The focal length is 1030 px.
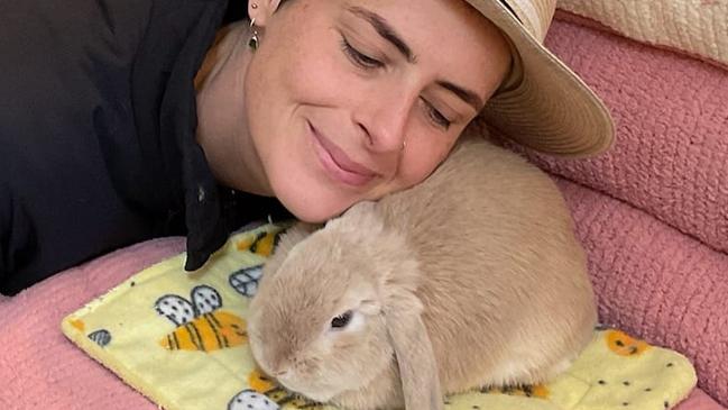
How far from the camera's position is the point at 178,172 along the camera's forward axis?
117 centimetres

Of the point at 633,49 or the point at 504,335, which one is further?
the point at 633,49

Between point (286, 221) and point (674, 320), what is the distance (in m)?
0.47

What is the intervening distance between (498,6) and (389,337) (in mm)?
325

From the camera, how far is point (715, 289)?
3.82ft

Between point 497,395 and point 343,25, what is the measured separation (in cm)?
40

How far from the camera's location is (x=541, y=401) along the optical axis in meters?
1.04

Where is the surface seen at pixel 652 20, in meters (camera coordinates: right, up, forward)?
(0.32, 0.21, 1.15)

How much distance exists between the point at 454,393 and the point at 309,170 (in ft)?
0.89

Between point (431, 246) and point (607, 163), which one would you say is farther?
point (607, 163)

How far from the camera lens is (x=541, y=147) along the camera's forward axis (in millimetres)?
1236

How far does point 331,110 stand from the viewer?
1035mm

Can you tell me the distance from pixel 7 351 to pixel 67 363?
0.20 ft

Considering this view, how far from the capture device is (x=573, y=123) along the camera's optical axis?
112 cm

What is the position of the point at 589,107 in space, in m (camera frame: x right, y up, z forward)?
(0.24, 0.10, 1.07)

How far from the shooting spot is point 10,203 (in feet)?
3.52

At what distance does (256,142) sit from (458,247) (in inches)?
9.9

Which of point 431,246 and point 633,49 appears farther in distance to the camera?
point 633,49

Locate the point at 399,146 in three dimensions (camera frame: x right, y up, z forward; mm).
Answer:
(36, 59, 1034)

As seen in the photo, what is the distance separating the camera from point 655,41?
1.16m

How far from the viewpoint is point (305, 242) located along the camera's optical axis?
102 cm
